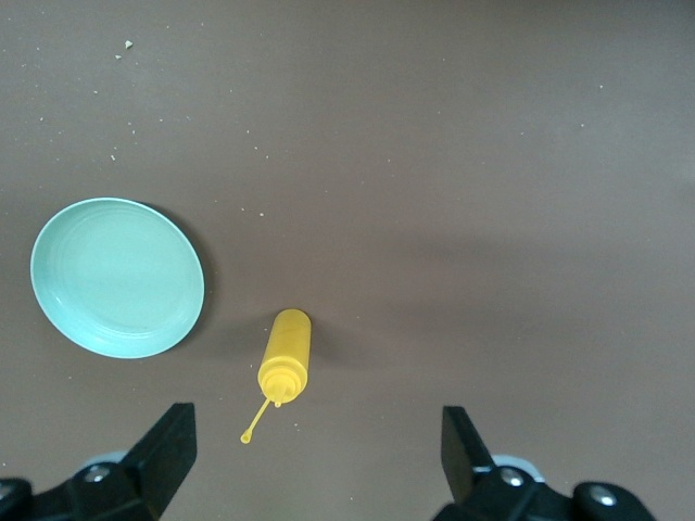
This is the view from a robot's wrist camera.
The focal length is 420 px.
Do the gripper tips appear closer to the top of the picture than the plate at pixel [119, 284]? no
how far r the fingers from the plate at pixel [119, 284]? 44.2 centimeters
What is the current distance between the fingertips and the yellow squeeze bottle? 24.1 centimeters
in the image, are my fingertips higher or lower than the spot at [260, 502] higher
